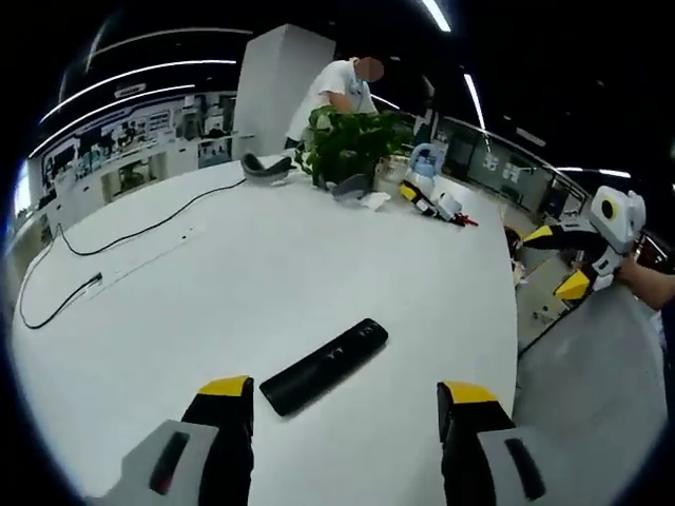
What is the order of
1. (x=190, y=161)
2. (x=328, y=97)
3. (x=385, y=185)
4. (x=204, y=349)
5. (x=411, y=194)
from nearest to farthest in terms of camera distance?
(x=204, y=349) < (x=411, y=194) < (x=385, y=185) < (x=328, y=97) < (x=190, y=161)

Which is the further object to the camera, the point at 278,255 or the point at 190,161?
the point at 190,161

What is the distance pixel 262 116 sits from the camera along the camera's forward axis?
214.4 cm

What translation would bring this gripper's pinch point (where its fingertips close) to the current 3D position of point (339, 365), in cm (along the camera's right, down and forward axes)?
(-0.8, 4.0, 7.9)

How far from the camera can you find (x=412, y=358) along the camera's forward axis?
238 millimetres

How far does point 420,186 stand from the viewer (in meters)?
0.676

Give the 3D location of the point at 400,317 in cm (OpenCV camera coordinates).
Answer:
(6.6, 6.0, 28.7)

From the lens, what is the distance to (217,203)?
1.519 feet

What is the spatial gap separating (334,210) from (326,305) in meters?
0.308

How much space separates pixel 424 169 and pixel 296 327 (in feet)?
2.166

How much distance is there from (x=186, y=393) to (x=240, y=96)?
145.87 inches

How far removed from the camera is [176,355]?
0.174 m

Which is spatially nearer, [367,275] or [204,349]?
[204,349]

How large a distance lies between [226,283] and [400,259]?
0.294 meters

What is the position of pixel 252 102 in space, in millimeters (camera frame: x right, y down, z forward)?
(-1313, -2280, 2131)

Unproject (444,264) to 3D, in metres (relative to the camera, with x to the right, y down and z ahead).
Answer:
(0.190, -0.017, 0.421)

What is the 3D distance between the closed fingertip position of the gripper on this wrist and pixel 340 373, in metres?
0.090

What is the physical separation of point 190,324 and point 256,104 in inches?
122.79

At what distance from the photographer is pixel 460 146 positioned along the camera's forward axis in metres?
4.527

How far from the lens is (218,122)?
2224 mm

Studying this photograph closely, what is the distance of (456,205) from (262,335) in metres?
0.616

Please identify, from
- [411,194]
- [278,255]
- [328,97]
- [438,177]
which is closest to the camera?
[278,255]

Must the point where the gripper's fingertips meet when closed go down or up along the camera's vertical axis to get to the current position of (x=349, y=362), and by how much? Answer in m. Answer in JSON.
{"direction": "down", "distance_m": 0.039}

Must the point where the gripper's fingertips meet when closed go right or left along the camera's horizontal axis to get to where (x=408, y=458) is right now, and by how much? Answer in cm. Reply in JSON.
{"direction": "right", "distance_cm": 5.6}

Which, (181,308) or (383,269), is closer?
(181,308)

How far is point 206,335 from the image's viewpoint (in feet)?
0.676

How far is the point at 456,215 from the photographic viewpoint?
631mm
